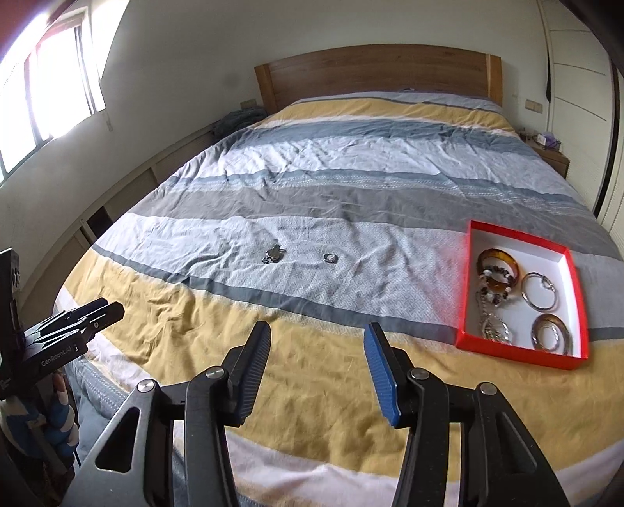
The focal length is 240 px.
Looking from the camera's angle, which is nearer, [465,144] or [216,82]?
[465,144]

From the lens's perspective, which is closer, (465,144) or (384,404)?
(384,404)

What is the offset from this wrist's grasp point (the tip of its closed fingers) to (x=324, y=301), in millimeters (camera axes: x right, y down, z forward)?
(8, 12, 192)

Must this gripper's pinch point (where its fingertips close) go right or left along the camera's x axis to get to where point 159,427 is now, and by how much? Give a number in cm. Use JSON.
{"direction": "left", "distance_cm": 5.1}

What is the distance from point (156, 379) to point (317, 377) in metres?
0.239

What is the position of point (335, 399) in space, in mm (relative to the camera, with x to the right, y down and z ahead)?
(19, 140, 224)

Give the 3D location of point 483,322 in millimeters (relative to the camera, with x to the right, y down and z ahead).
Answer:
(207, 71, 244)

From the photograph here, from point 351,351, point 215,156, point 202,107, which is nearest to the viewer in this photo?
point 351,351

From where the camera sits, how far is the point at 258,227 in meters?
0.471

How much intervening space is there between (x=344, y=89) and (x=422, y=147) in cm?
114.5

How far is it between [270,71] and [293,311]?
1981 millimetres

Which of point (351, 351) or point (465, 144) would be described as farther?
point (465, 144)

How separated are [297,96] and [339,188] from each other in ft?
5.020

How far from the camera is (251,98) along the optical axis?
65.37 inches

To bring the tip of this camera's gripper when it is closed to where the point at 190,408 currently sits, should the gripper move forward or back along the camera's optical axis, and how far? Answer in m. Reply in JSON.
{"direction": "back", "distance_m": 0.073}

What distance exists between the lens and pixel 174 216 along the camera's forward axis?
607mm

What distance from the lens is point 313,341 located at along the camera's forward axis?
11.06 inches

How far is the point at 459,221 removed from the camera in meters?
0.382

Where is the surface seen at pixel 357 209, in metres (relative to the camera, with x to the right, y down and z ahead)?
(0.078, -0.111, 0.459)

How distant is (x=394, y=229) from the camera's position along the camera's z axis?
396mm

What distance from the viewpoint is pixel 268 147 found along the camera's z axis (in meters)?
0.920

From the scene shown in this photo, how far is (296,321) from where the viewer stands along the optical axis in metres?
0.306

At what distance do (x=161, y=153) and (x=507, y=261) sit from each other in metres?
1.937

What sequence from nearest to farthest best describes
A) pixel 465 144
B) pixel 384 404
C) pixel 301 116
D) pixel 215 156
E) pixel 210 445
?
pixel 210 445 < pixel 384 404 < pixel 465 144 < pixel 215 156 < pixel 301 116

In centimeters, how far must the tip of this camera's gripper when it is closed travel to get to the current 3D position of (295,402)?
14.8

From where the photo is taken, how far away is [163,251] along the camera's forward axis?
0.492 metres

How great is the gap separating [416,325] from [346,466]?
183 mm
